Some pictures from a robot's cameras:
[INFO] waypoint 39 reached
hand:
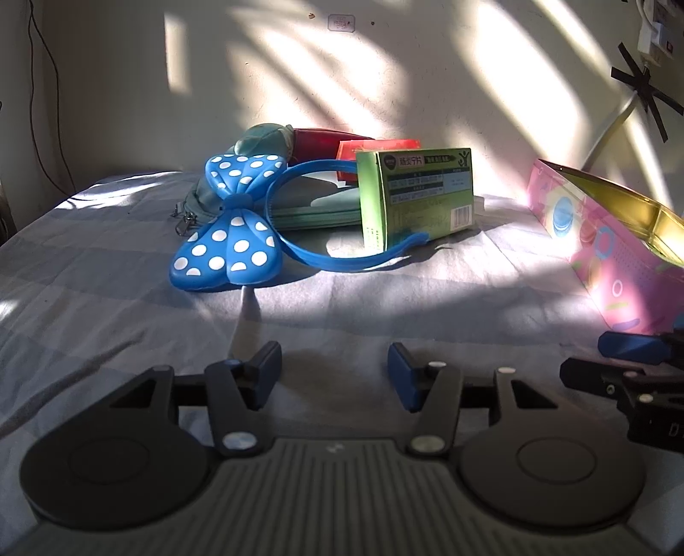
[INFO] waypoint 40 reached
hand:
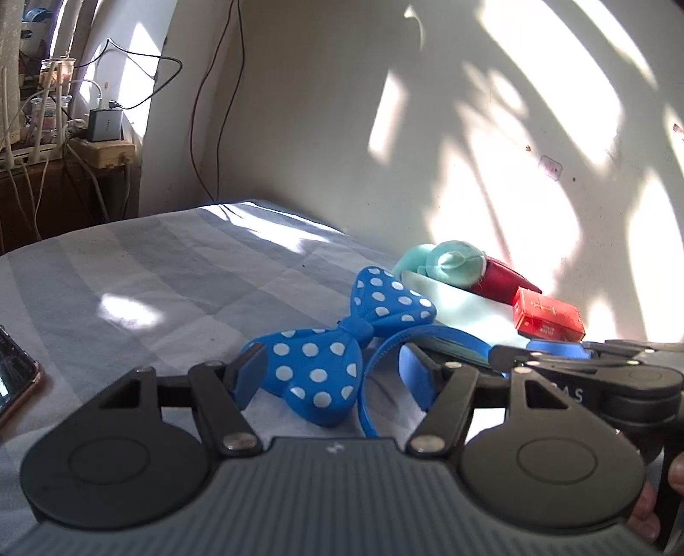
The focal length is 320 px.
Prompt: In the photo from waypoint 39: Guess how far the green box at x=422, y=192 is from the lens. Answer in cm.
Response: It's about 24.1 centimetres away.

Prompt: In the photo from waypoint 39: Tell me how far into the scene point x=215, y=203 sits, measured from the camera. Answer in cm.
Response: Depth: 26.4 centimetres.

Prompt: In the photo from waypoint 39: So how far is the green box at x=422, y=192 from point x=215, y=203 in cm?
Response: Around 17.6 centimetres.

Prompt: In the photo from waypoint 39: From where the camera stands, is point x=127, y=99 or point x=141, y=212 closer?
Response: Point x=141, y=212.

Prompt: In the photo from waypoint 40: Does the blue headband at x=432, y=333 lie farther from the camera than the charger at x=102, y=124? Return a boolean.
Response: false

